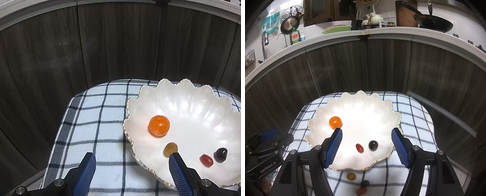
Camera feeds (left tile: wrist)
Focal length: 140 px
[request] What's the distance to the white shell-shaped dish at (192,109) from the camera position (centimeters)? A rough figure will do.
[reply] 33 centimeters.
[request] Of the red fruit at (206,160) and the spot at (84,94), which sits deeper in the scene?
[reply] The spot at (84,94).
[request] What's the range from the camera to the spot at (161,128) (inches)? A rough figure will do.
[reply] 11 inches.
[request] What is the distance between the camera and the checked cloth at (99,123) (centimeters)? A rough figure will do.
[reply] 33 centimeters.
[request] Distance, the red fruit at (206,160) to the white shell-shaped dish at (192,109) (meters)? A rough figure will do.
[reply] 0.15 meters.
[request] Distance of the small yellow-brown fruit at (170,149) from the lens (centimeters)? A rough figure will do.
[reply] 24 centimeters.
